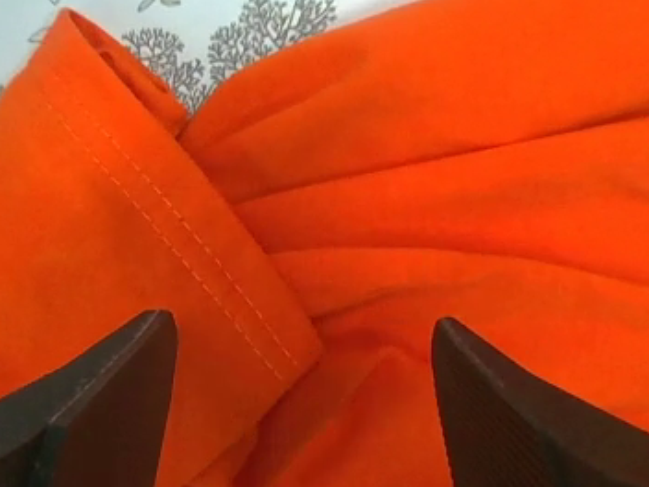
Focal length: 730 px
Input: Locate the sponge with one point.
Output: This image doesn't seem to have a sponge in it.
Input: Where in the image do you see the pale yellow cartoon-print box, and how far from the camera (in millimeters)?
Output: I don't see the pale yellow cartoon-print box anywhere in the frame.
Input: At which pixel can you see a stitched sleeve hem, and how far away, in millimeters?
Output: [172, 225], 167 mm
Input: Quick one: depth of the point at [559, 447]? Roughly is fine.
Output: Estimated at 81 mm.
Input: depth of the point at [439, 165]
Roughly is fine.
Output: Roughly 182 mm from the viewpoint.
